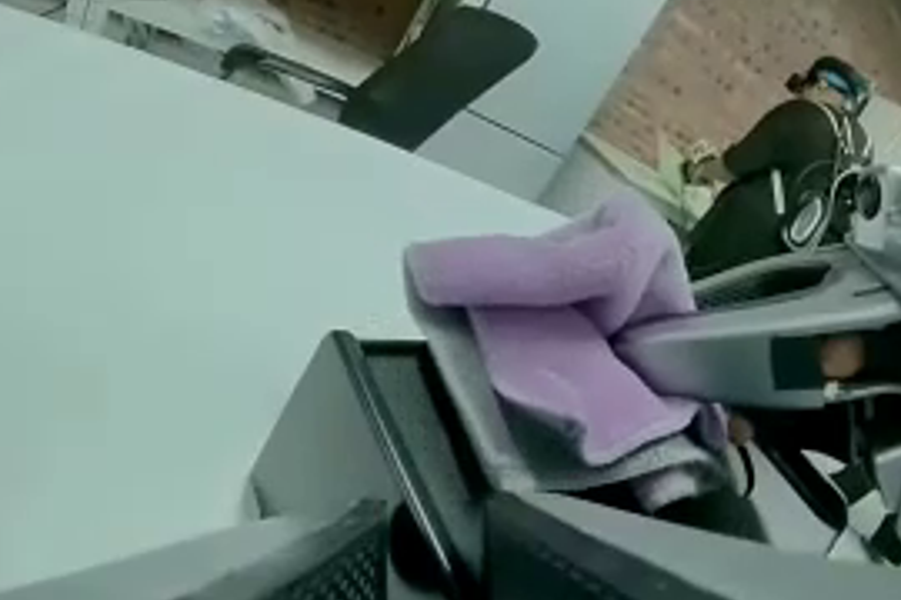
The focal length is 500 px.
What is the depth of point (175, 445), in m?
0.179
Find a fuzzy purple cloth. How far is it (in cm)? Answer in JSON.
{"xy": [548, 298], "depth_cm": 16.6}
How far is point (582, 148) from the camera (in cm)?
223.5
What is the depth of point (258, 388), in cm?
22.3
